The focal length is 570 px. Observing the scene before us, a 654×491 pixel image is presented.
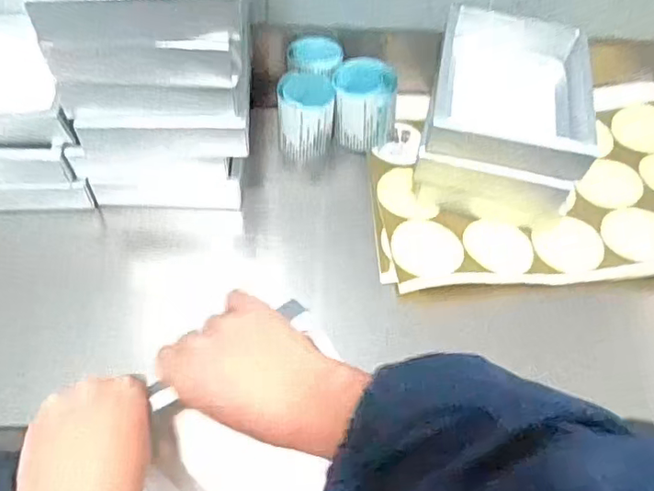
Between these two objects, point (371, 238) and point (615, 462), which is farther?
point (371, 238)

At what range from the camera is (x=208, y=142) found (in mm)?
567

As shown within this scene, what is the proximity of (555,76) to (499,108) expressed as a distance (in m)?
0.07

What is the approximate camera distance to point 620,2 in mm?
1321

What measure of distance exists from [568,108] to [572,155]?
9.3cm

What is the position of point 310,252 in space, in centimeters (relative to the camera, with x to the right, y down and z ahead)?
(-2.0, 0.8, 67.2)

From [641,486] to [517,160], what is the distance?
42.5 centimetres

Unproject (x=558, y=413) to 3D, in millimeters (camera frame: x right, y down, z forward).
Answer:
(111, 80, 271)

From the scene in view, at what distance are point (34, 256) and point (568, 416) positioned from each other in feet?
1.89

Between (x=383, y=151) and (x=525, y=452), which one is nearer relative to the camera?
(x=525, y=452)

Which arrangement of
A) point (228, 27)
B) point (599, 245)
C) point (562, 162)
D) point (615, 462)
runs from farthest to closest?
point (599, 245) > point (562, 162) > point (228, 27) > point (615, 462)

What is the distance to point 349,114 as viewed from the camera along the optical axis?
2.211 feet

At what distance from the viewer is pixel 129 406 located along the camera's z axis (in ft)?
1.09

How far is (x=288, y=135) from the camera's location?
67.6 centimetres

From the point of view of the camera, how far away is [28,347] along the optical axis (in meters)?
0.63

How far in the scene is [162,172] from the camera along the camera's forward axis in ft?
2.02

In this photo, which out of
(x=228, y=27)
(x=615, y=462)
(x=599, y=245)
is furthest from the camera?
(x=599, y=245)

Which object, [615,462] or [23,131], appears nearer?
[615,462]

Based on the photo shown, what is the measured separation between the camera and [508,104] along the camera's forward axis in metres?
0.71

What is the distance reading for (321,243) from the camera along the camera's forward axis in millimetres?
673

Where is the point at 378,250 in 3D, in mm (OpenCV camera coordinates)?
(58, 6, 636)

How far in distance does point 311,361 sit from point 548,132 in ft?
1.48

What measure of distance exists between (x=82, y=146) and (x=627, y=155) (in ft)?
2.21
